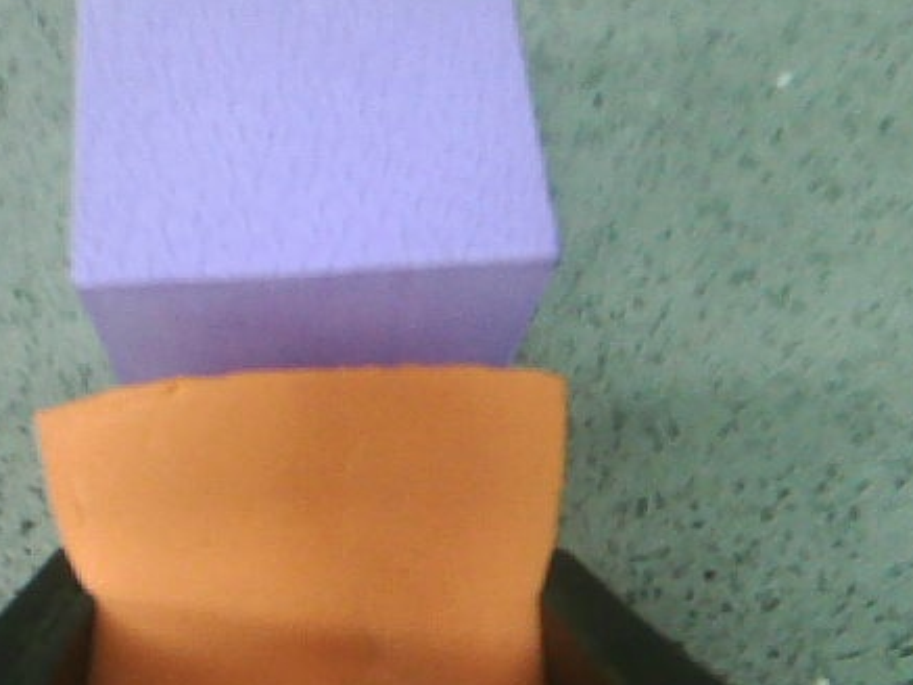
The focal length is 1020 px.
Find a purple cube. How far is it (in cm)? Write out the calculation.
Location: (312, 172)
Edge pixels: (76, 154), (540, 154)
Span in the image = 540 - 76 = 464 px
Actual span ≈ 5.9 cm
Distance = focal length × actual span / span in the image = 1020 × 5.9 / 464 = 13.0 cm
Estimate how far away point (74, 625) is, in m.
0.099
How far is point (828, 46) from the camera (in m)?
0.211
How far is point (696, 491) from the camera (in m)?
0.175
